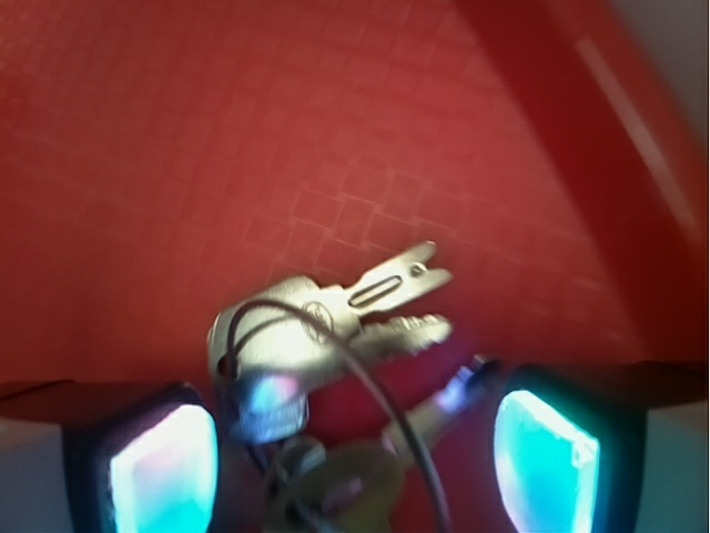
What's the camera's distance to the spot at column 321, row 386? [centimetres] Round it. Tell me briefly.
=> Estimated at 8 centimetres.
Checking: how far is the spot at column 518, row 273 from my camera right now? [centimetres] Round it. Tell me briefly.
=> Somewhere near 8 centimetres.
how far away is the spot at column 381, row 242 from the spot at column 321, row 386
[centimetres] Round it. Tell me briefly.
=> Looks like 3 centimetres.
How far from the spot at column 518, row 273 is the spot at column 300, row 255? [centimetres] Round it. Tell me briefly.
=> Straight line: 5 centimetres.
